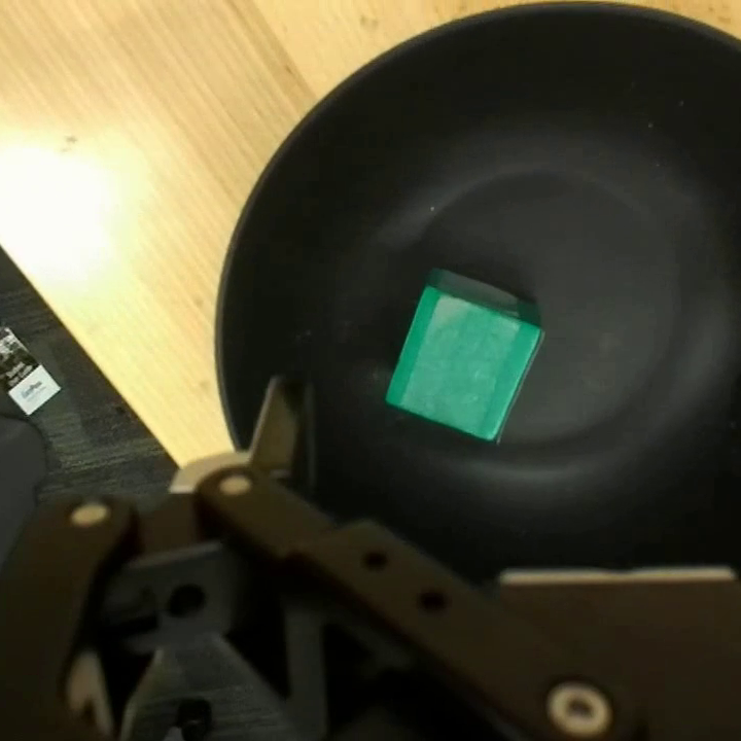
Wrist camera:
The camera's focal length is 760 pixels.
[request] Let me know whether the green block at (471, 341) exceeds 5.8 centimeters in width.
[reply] No.
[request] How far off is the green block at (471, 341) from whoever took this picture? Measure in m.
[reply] Around 0.23 meters.
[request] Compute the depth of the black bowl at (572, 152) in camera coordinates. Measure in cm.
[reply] Roughly 23 centimeters.
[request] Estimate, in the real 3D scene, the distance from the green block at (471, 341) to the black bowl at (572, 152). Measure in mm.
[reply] Somewhere around 66 millimeters.
